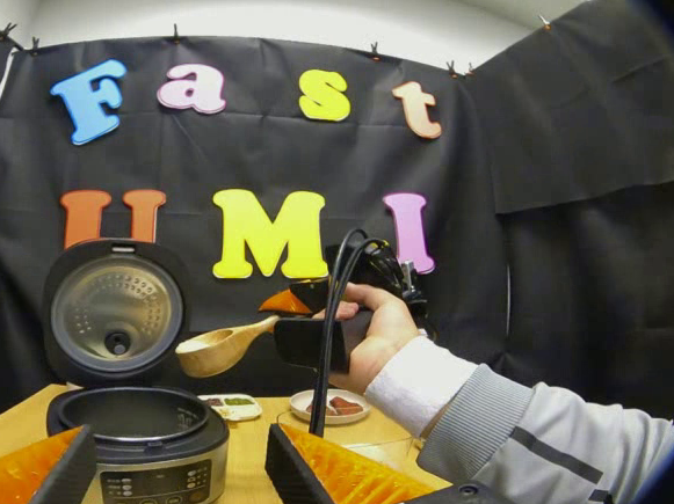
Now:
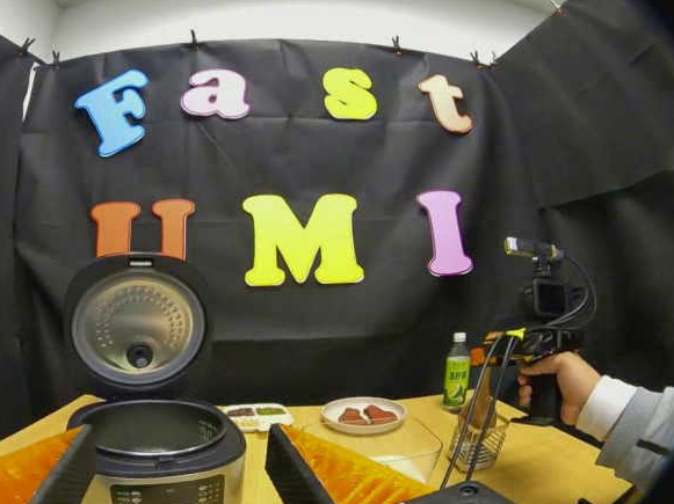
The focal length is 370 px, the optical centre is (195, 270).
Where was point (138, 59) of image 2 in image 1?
[118, 50]
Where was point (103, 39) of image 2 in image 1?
[84, 29]
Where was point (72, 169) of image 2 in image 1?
[44, 156]
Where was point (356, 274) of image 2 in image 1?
[321, 269]
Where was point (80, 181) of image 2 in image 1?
[51, 168]
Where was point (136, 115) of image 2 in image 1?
[111, 105]
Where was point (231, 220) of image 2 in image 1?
[201, 213]
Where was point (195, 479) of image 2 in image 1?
[182, 464]
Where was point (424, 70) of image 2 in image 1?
[399, 76]
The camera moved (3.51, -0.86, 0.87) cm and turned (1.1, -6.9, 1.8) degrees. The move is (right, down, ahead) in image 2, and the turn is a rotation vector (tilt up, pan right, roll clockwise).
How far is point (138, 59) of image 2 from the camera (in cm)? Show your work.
In image 1: (118, 50)
Lens distortion: too large to triangulate
Depth ≈ 112.6 cm
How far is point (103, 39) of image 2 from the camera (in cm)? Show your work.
In image 1: (84, 29)
Lens distortion: too large to triangulate
Depth ≈ 155.8 cm
